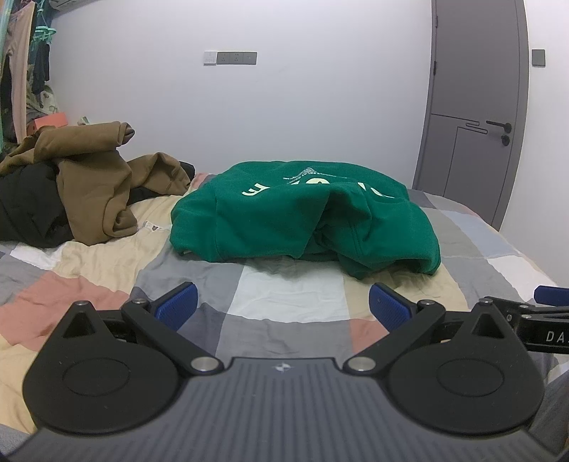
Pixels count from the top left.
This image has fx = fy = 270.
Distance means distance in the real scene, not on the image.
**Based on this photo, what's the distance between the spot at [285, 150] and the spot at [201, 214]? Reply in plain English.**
I get 144.6 centimetres.

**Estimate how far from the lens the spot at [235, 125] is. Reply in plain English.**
Maybe 173.2 centimetres.

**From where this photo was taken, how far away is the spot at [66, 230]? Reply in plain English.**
Maybe 42.8 centimetres.

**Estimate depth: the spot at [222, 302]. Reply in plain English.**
Maybe 37.0 centimetres.

